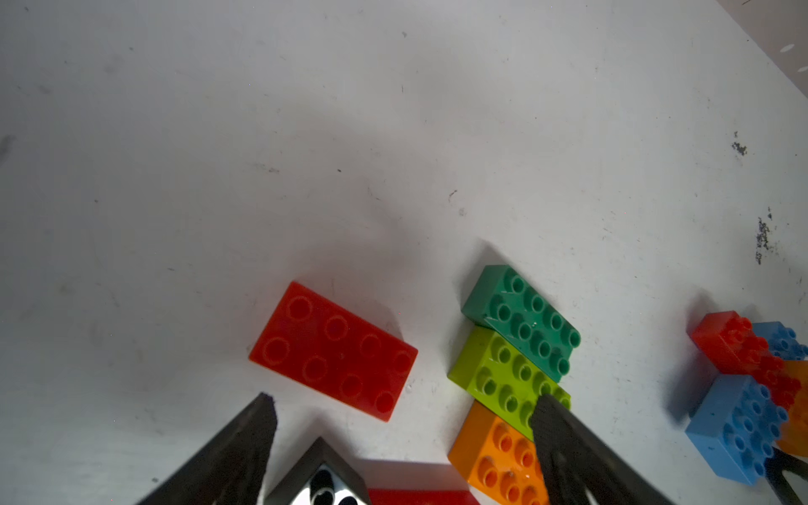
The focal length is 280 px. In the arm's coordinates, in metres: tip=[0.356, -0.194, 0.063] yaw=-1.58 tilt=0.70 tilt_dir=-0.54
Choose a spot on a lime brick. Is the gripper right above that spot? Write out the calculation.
Lime brick: pixel (501, 377)
Spot straight below the gripper: (376, 380)
Error right in the image ~ 0.065 m
Error up in the image ~ -0.006 m
Image right, in the arm's axes = (cos(yaw), sin(yaw)) = (cos(-1.58), sin(-1.58)) = (-0.009, -1.000)
Image up, in the arm's axes = (-sin(yaw), cos(yaw)) = (1.000, -0.009)
Move = error right * image right + error up * image up = 0.065 * (-0.009, -1.000) + (-0.006) * (1.000, -0.009) = (-0.007, -0.065) m
New position = tip + move = (0.356, -0.194) + (-0.007, -0.065) = (0.349, -0.259) m
Length of the move = sqrt((-0.007)**2 + (-0.065)**2) = 0.065 m
Lined up (within 0.02 m)? 0.065 >= 0.02, so no
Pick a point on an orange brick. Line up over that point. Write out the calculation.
Orange brick: pixel (492, 455)
Spot straight below the gripper: (376, 380)
Error right in the image ~ 0.058 m
Error up in the image ~ -0.039 m
Image right, in the arm's axes = (cos(yaw), sin(yaw)) = (cos(-1.58), sin(-1.58)) = (-0.009, -1.000)
Image up, in the arm's axes = (-sin(yaw), cos(yaw)) = (1.000, -0.009)
Move = error right * image right + error up * image up = 0.058 * (-0.009, -1.000) + (-0.039) * (1.000, -0.009) = (-0.040, -0.058) m
New position = tip + move = (0.356, -0.194) + (-0.040, -0.058) = (0.316, -0.252) m
Length of the move = sqrt((-0.040)**2 + (-0.058)**2) = 0.070 m
Already lined up (within 0.02 m)? 0.070 >= 0.02, so no
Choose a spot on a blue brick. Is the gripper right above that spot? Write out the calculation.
Blue brick: pixel (733, 428)
Spot straight below the gripper: (376, 380)
Error right in the image ~ 0.242 m
Error up in the image ~ -0.052 m
Image right, in the arm's axes = (cos(yaw), sin(yaw)) = (cos(-1.58), sin(-1.58)) = (-0.009, -1.000)
Image up, in the arm's axes = (-sin(yaw), cos(yaw)) = (1.000, -0.009)
Move = error right * image right + error up * image up = 0.242 * (-0.009, -1.000) + (-0.052) * (1.000, -0.009) = (-0.054, -0.242) m
New position = tip + move = (0.356, -0.194) + (-0.054, -0.242) = (0.302, -0.436) m
Length of the move = sqrt((-0.054)**2 + (-0.242)**2) = 0.248 m
Lined up (within 0.02 m)? 0.248 >= 0.02, so no
